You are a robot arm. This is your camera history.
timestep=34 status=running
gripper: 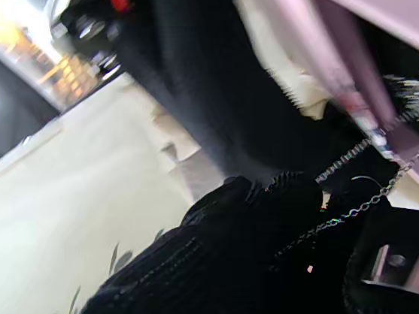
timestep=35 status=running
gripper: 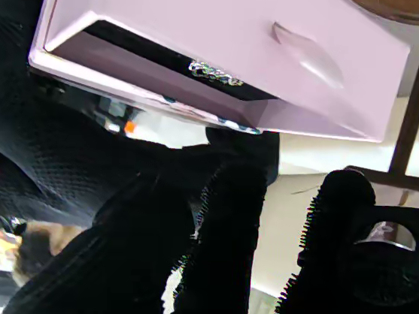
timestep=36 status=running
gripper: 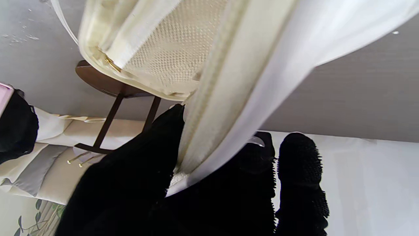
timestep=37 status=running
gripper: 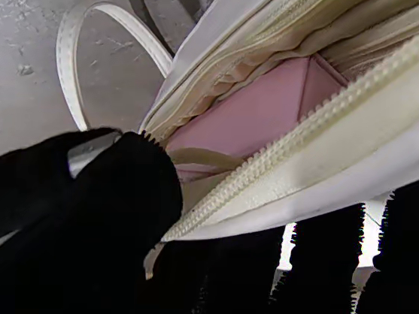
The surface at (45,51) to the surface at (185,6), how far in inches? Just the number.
5.2
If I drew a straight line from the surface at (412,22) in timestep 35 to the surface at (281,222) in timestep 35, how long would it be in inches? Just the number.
16.4
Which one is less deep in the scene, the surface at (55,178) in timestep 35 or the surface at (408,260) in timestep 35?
surface at (408,260) in timestep 35
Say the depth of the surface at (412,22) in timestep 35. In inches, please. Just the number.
14.4
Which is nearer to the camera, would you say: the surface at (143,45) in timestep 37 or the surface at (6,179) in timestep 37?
surface at (6,179) in timestep 37
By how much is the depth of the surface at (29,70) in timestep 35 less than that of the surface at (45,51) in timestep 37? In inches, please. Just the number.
6.0
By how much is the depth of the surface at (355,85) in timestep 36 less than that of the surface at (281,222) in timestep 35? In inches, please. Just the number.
17.1
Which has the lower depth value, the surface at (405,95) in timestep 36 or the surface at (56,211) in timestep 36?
surface at (405,95) in timestep 36
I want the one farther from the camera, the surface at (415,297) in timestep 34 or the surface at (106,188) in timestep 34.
surface at (106,188) in timestep 34
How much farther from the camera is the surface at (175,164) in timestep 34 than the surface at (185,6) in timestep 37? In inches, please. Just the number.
23.6
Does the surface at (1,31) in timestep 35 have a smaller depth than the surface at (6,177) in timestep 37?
No.
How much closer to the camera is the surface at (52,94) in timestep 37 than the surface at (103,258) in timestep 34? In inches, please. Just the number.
14.9
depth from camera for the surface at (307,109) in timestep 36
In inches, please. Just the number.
13.7
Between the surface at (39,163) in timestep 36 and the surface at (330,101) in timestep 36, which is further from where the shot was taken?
surface at (39,163) in timestep 36
